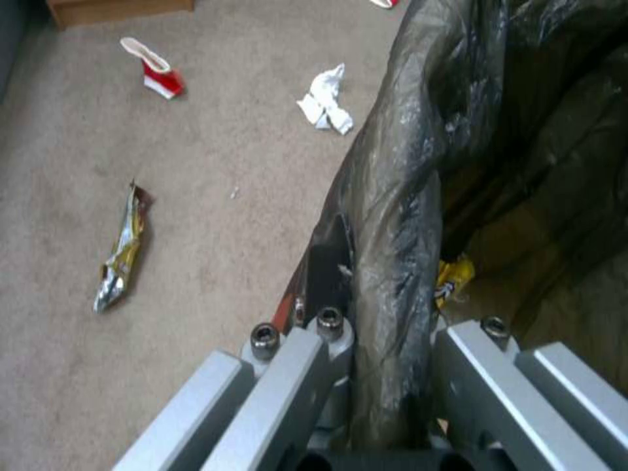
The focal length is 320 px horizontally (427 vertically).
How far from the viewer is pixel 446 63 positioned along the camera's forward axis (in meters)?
0.13

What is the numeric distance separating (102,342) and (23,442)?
0.13m

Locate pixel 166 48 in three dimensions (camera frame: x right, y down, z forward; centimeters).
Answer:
(-42.7, -41.6, 91.0)

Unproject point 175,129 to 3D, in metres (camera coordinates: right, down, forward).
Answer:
(-0.329, -0.199, 0.752)

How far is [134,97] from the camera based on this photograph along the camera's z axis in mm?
812

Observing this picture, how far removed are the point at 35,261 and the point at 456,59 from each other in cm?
74.4

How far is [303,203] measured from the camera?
64.0 cm

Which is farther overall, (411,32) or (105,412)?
(105,412)

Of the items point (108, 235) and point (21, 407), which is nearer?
point (21, 407)

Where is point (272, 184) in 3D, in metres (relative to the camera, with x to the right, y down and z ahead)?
(-0.087, -0.087, 0.663)

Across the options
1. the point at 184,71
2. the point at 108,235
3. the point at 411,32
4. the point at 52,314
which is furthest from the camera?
the point at 184,71

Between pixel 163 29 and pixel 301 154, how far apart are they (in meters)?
0.61

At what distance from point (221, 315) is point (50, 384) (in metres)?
0.27

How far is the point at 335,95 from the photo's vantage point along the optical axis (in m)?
0.77

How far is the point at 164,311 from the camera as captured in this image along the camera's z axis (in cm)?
53.5

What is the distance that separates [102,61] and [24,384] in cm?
69.4

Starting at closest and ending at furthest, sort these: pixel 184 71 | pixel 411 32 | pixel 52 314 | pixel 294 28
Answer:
pixel 411 32
pixel 52 314
pixel 184 71
pixel 294 28

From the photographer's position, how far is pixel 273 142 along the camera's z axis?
72.2cm

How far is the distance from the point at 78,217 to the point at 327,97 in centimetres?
56.1

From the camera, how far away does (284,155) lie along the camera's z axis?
0.70 m

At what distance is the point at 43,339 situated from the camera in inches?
20.37

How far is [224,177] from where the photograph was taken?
2.216 feet

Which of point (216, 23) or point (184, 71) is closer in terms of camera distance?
point (184, 71)
